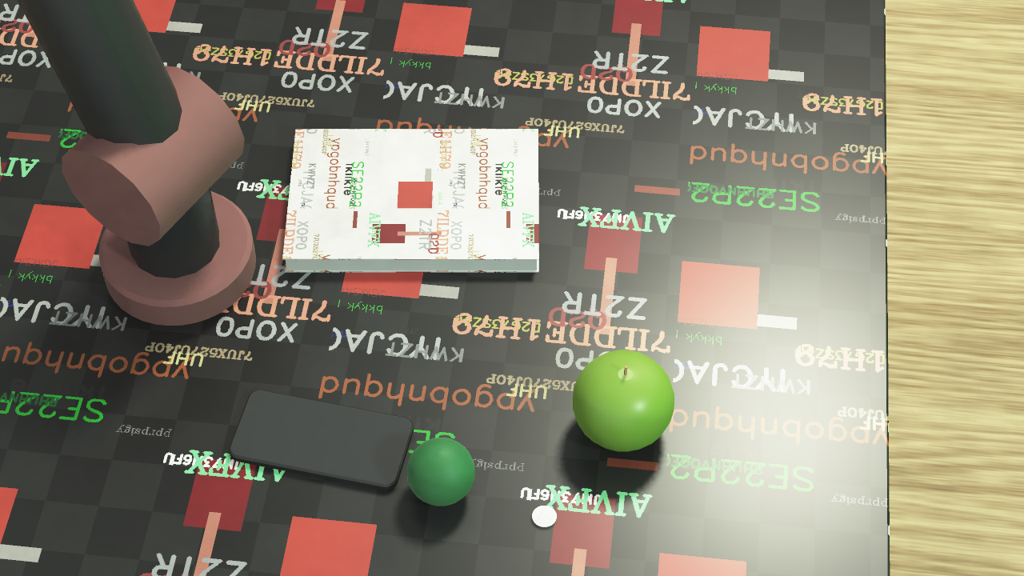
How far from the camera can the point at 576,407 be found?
1482mm

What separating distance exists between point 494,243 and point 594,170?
137 mm

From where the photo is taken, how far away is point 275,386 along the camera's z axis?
1.55m

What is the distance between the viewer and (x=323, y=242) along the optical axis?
1620mm

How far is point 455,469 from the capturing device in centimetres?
144.4

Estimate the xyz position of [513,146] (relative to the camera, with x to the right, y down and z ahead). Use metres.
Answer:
(0.001, -0.130, 1.687)

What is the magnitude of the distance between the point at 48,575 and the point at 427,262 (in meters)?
0.42

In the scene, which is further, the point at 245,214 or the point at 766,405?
the point at 245,214

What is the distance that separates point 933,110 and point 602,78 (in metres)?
0.95

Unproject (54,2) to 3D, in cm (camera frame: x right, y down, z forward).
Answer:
(-33.8, -21.0, 135.9)

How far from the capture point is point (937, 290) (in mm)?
2377

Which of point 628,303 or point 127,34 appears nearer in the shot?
point 127,34

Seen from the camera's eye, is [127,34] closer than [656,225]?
Yes

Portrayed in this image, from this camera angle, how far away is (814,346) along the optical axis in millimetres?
1574

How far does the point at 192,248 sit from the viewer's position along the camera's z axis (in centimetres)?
155.6

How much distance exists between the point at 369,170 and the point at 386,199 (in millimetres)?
38

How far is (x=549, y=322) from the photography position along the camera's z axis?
5.216 feet
